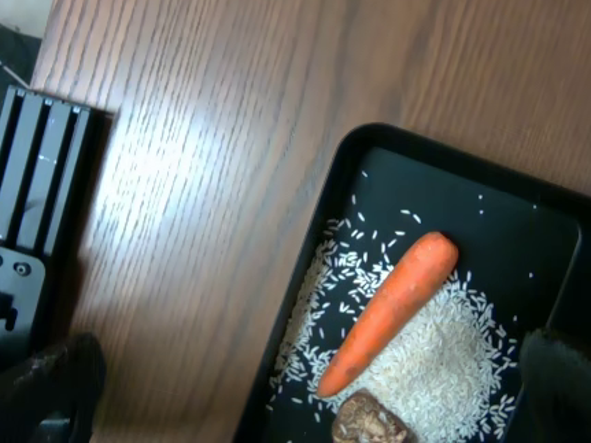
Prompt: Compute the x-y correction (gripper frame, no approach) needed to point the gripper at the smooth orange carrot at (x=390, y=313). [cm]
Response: 5.0 cm right; 11.9 cm down

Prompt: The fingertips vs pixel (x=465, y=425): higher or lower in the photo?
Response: Higher

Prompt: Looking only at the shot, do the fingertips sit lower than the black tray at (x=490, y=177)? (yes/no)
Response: Yes

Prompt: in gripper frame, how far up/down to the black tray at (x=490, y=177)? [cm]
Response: 4.2 cm down

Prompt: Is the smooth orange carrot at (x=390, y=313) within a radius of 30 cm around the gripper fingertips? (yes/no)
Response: Yes

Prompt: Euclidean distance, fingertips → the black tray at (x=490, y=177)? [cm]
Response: 22.7 cm

